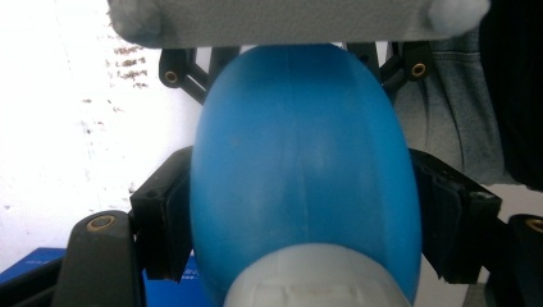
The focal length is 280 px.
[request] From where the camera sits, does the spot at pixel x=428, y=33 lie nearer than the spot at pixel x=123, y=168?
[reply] yes
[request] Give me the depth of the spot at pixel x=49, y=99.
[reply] about 10.9 inches
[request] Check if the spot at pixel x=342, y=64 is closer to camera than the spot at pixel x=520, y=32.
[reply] yes
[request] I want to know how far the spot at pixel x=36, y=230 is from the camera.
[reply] about 12.9 inches
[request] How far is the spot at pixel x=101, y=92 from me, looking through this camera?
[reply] about 10.7 inches
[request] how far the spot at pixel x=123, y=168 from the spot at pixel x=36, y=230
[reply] about 5.8 inches
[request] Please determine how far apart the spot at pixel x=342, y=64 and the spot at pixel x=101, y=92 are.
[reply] about 10.8 inches
